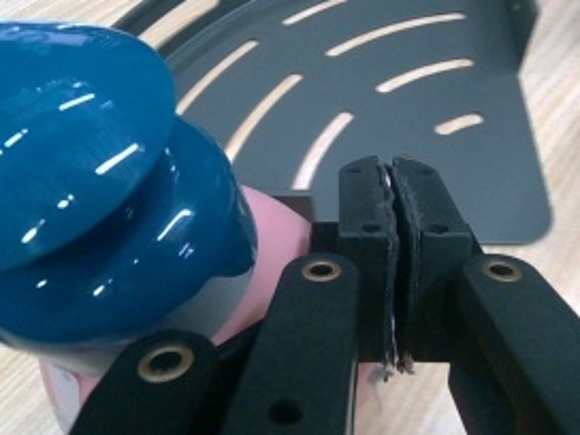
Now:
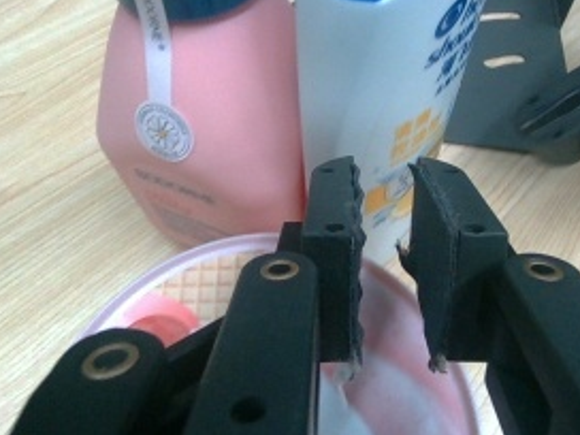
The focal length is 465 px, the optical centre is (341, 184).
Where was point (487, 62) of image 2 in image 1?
[439, 129]
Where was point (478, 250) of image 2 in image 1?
on the gripper
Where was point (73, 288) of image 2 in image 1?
out of view
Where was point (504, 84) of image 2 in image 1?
[461, 155]
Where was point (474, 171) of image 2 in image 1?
hidden
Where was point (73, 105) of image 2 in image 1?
out of view
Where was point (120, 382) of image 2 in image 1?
on the gripper
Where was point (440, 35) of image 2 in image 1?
moved
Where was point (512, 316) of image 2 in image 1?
on the gripper
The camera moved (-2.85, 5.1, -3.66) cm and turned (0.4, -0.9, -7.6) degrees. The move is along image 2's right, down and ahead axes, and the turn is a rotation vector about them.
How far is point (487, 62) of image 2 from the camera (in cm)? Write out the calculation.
In image 1: (439, 129)
Lens distortion: small
With the camera's turn undone = (439, 129) rotated by (-0.4, 0.9, 7.6) degrees = (453, 146)
Parallax in y = 146 - 62 = 84 px
Pixels from centre = 146 - 184 = -38 px
Depth = (focal length * move down - pixels from centre * move ahead) / parallax = (465 * 5.1 - (-38) * (-3.66)) / 84 = (2371.5 - 139.08) / 84 = 2232.42 / 84 = 26.6 cm
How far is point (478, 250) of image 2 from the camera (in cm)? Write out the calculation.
In image 1: it moves with the camera, so can't triangulate
Depth by eye ~ 7.5 cm
